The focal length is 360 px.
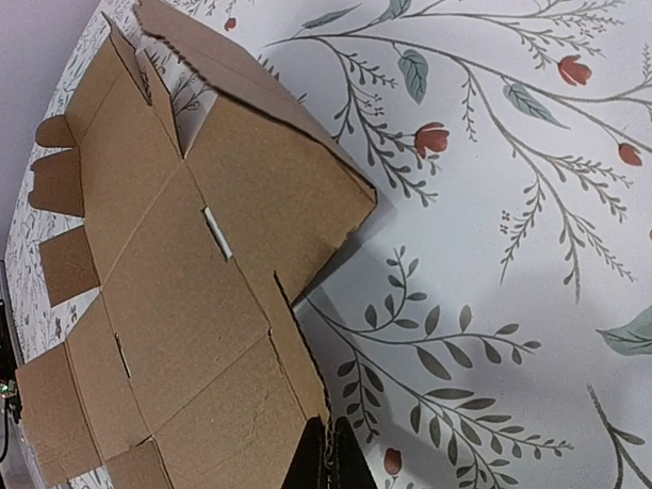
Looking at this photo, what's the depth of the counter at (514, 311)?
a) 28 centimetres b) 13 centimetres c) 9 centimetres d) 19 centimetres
c)
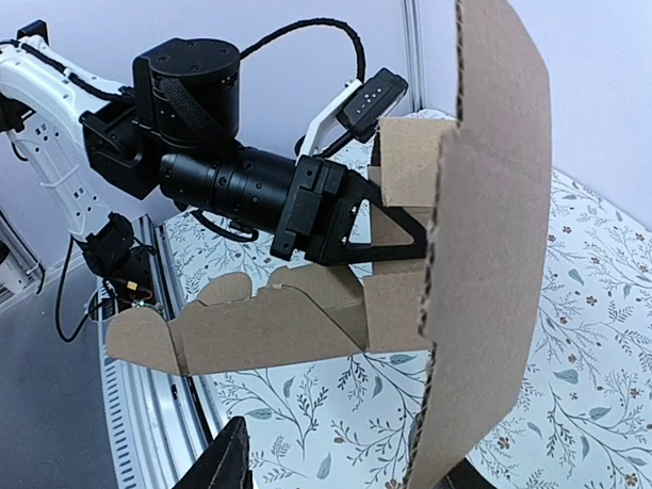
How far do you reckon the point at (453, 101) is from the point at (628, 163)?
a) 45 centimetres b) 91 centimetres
a)
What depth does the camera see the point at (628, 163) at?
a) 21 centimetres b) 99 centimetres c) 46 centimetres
c)
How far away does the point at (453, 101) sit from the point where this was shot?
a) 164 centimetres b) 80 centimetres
b)
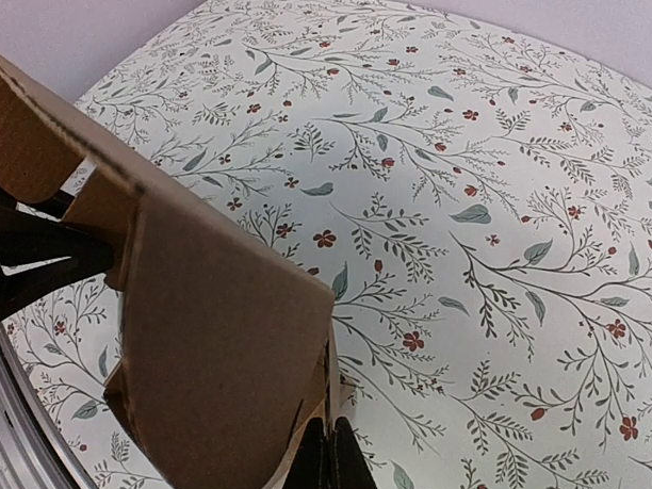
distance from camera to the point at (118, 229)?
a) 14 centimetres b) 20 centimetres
a)
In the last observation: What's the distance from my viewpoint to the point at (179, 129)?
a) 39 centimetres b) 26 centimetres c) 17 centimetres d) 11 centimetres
a)
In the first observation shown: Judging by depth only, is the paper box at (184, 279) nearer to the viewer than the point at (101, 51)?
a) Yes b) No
a)
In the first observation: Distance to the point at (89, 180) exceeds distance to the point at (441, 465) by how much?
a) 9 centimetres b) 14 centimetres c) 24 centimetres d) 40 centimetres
b)
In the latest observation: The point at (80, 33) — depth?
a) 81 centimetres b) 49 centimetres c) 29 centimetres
b)
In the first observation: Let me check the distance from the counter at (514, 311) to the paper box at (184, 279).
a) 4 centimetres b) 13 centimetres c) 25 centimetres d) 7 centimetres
b)
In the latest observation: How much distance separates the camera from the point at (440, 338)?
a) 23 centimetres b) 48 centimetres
a)
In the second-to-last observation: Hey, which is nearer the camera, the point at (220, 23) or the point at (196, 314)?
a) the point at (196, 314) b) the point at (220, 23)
a)
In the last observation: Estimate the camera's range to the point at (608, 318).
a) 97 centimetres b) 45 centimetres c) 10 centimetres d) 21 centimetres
d)
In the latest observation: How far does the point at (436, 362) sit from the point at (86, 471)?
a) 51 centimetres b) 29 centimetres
b)
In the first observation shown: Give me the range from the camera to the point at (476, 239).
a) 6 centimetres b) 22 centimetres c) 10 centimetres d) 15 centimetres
c)
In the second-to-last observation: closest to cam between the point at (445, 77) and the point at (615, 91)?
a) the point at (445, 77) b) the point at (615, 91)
b)
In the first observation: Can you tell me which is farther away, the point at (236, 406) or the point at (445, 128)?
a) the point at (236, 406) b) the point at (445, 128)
a)
